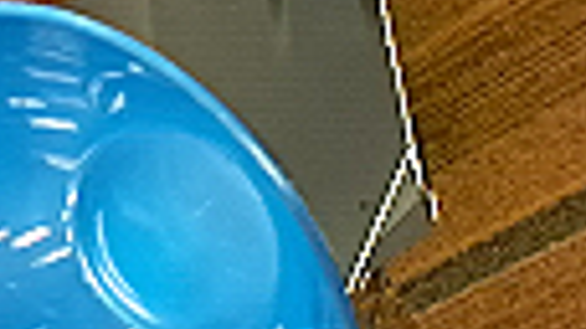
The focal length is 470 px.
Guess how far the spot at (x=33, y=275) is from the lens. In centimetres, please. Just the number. 17.2
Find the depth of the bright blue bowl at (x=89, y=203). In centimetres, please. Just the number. 17.4
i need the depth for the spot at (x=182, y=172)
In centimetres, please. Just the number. 16.1
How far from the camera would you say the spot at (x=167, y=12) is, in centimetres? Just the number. 46.6
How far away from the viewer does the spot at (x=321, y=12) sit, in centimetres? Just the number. 42.6
